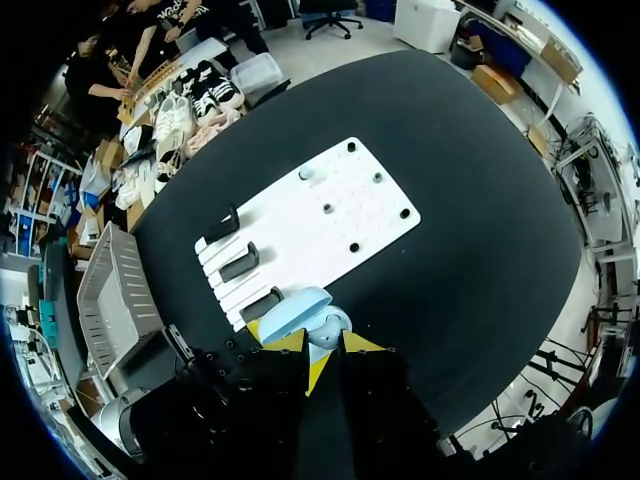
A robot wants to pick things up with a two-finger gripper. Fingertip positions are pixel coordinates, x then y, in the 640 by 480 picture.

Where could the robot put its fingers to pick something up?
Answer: [[238, 252], [253, 279]]

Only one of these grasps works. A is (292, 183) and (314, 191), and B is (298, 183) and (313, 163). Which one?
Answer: B

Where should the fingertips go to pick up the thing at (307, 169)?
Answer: [[295, 169], [317, 177]]

